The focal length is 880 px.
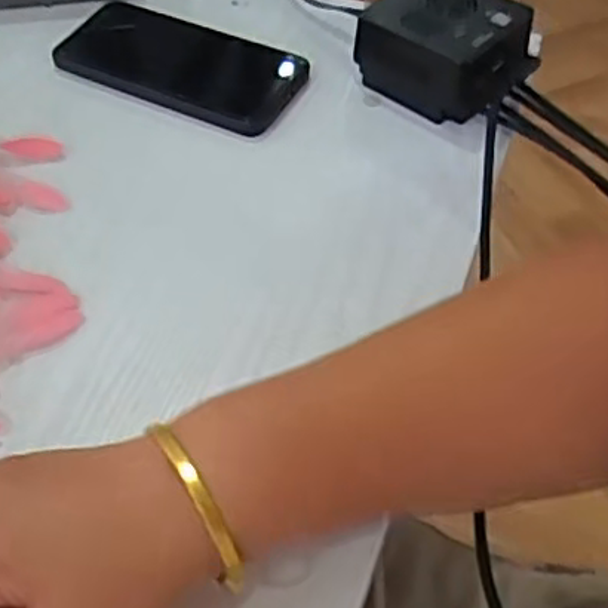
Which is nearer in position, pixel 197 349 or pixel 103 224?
pixel 197 349

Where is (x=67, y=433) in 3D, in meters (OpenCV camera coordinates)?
(-0.105, 0.056, 0.390)

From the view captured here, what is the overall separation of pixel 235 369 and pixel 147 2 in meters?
0.296

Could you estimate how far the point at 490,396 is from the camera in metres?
0.340

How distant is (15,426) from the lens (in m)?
0.388

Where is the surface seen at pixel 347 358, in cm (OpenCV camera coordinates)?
(1.5, 1.9, 34.2)

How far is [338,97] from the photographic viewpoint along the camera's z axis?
531mm

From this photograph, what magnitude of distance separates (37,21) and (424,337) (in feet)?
1.288

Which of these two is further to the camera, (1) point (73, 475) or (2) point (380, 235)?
(2) point (380, 235)

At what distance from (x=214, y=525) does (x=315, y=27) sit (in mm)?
374

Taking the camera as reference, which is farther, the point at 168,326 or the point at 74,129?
the point at 74,129

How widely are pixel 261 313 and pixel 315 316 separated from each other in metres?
0.026

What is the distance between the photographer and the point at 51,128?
1.686ft

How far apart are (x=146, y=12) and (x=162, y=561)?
39.7 cm

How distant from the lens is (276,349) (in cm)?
42.9

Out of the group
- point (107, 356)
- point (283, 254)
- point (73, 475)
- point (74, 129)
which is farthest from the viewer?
point (74, 129)

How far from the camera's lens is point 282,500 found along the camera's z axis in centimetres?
31.7

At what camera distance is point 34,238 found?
0.454 m

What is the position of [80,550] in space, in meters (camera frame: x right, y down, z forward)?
(-0.072, 0.078, 0.288)

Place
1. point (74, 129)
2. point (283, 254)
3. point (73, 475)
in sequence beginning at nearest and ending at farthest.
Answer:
point (73, 475) < point (283, 254) < point (74, 129)

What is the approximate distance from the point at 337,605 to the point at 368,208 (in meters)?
0.213

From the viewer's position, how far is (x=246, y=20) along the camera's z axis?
570mm

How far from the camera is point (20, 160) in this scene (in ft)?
1.593
